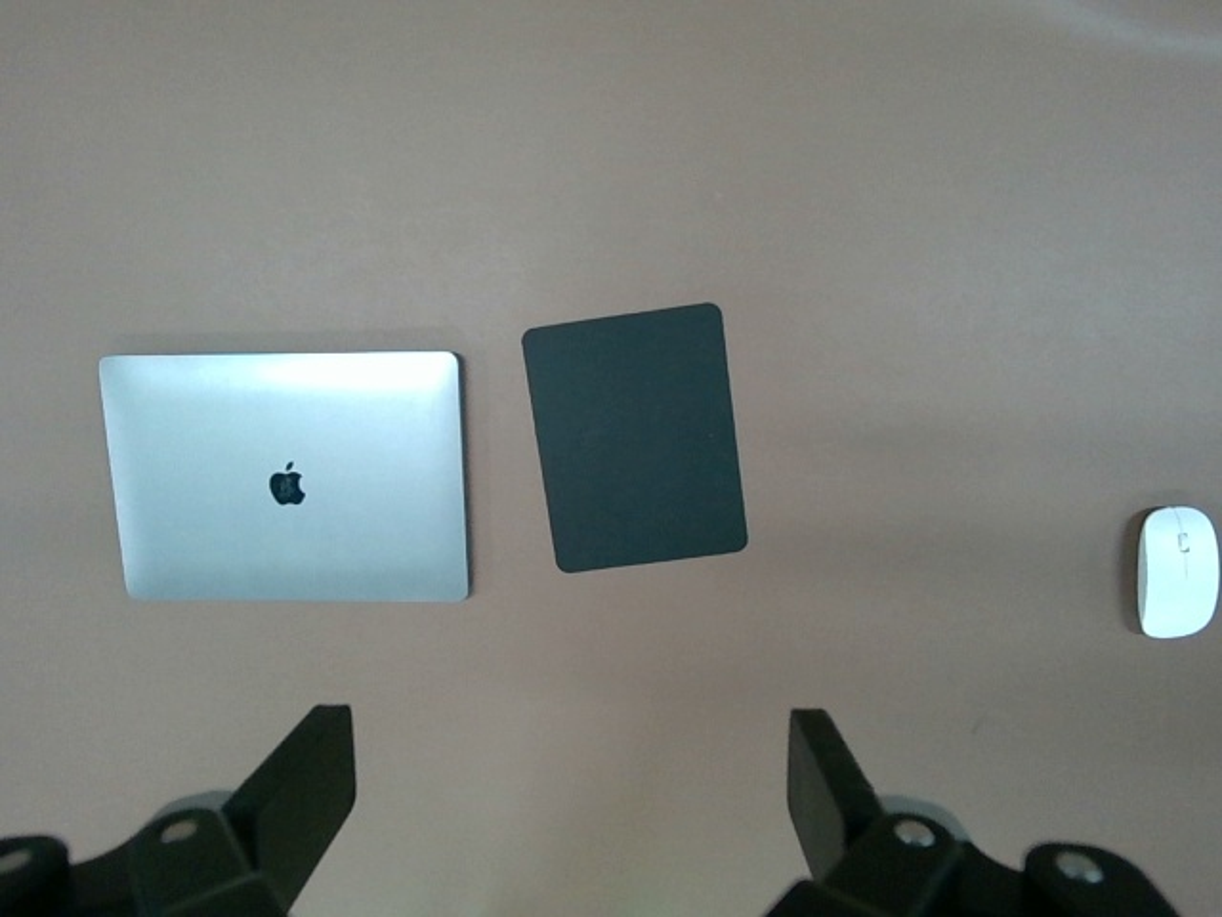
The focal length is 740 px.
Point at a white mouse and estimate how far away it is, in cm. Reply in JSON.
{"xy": [1177, 553], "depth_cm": 59.7}
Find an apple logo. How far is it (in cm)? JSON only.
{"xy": [287, 482], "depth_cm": 62.3}
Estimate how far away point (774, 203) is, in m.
0.587
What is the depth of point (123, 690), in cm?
66.4
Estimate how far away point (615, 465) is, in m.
0.619
